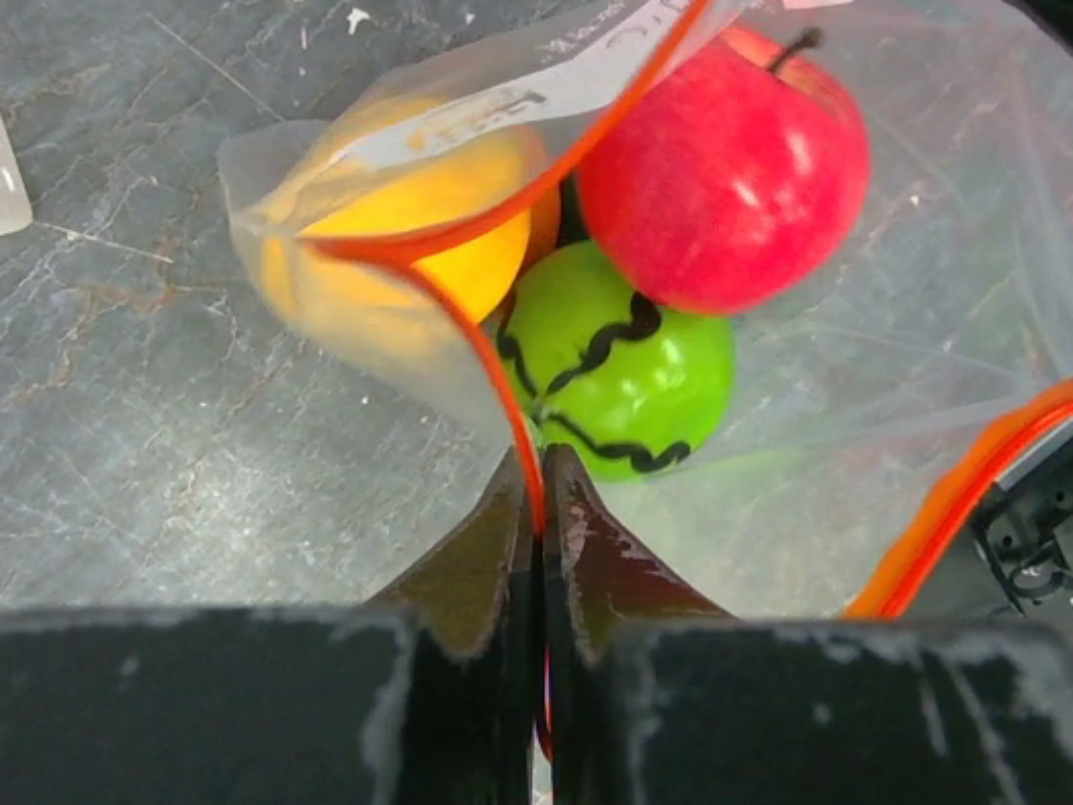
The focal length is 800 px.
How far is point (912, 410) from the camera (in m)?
0.404
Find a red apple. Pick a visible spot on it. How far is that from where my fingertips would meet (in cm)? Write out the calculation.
Where the fingertips would meet: at (540, 456), depth ≈ 14.9 cm
Red apple: at (725, 189), depth ≈ 20.1 cm
Ahead = object depth - fingertip depth = 20.1 - 14.9 = 5.2 cm
Right of the fingertips ≈ 4.6 cm
Down from the fingertips ≈ -6.0 cm
Total distance = √(ahead² + right² + down²) = √(5.2² + 4.6² + (-6.0)²) = 9.2 cm
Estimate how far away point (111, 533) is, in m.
0.309
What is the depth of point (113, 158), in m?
0.301
